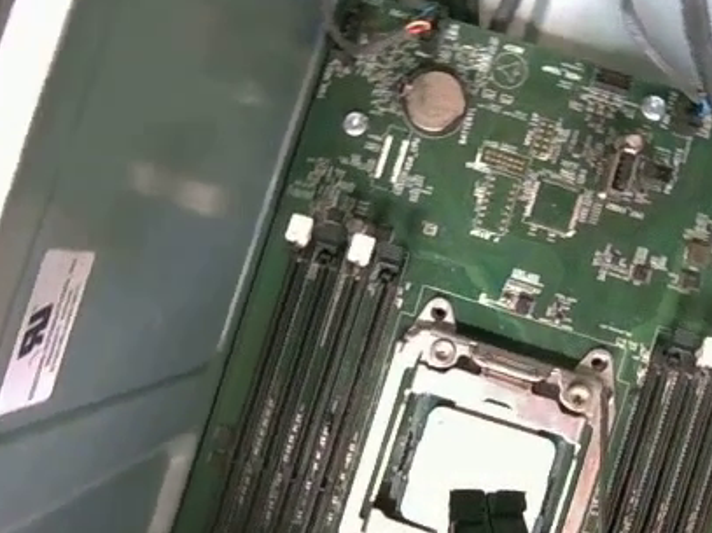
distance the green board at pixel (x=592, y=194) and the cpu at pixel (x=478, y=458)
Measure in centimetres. 9.5 cm
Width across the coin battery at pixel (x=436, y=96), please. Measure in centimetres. 2.1 cm
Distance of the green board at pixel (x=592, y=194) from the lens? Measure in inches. 9.2 in
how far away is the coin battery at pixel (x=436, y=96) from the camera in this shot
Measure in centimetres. 23.0 cm
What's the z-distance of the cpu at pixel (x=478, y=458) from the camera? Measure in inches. 8.8 in
